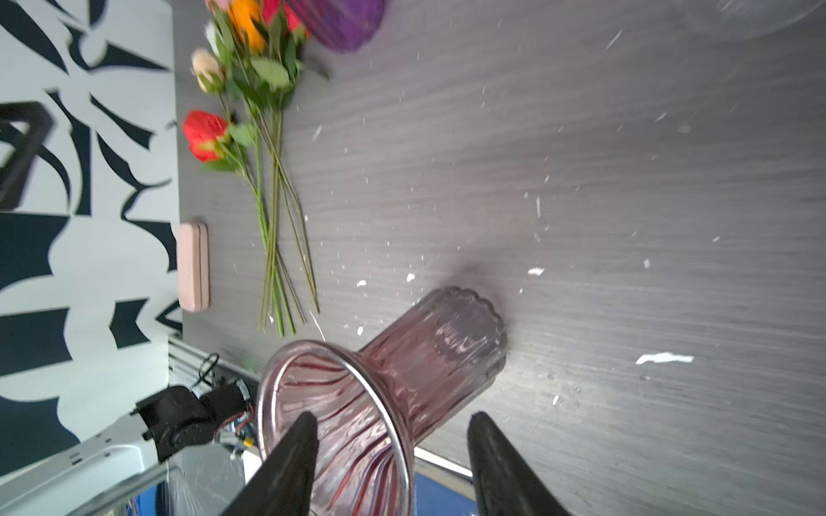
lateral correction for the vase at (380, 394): left
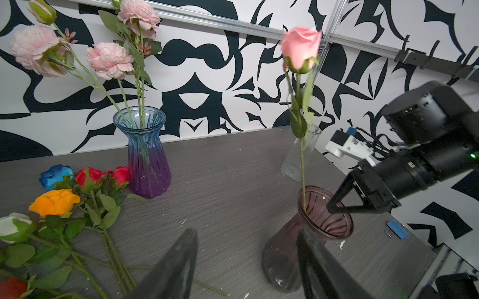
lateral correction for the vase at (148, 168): left
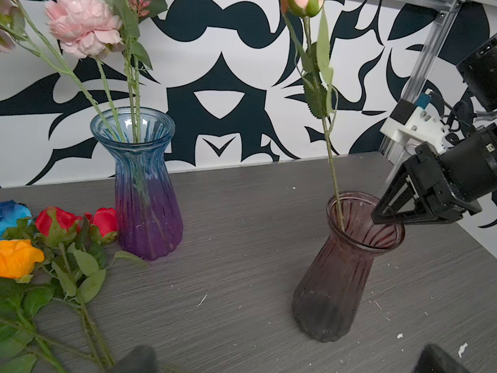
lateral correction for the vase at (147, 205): left
